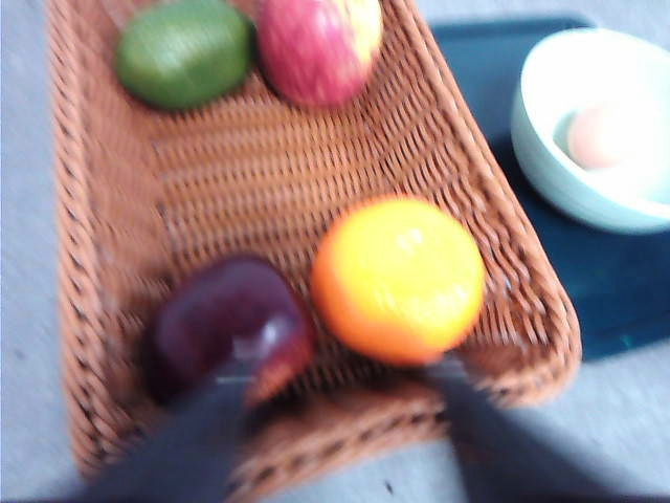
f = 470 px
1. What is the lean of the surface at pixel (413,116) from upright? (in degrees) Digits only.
26
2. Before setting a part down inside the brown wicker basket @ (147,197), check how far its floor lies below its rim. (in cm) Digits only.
5.4
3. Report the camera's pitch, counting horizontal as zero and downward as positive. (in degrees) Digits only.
62
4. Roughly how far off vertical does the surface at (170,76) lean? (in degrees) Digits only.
21
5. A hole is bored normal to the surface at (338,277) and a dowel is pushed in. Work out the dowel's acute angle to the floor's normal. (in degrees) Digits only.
47
